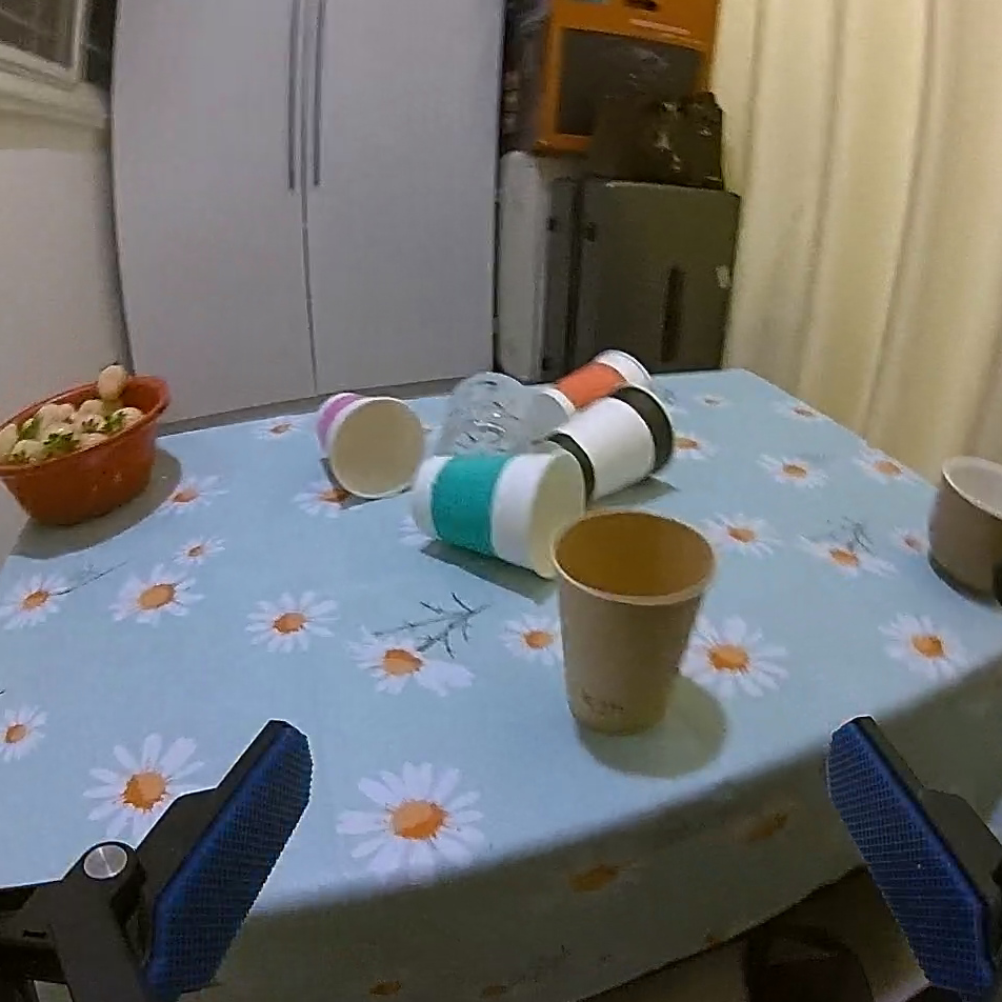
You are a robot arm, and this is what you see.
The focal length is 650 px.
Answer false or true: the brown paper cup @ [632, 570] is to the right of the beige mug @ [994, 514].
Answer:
false
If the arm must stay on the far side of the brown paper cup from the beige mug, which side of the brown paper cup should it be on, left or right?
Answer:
left
